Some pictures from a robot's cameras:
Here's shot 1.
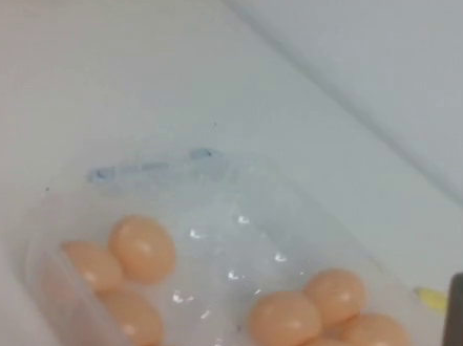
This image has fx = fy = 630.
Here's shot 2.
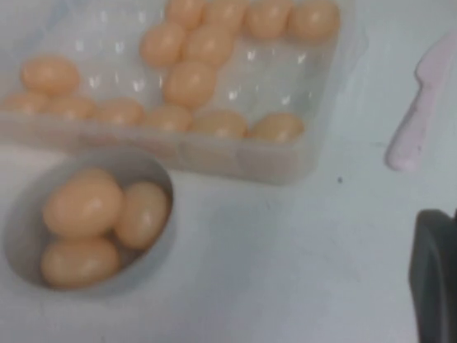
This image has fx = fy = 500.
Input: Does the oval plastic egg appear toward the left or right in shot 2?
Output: Left.
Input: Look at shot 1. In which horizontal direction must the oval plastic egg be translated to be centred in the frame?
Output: Right.
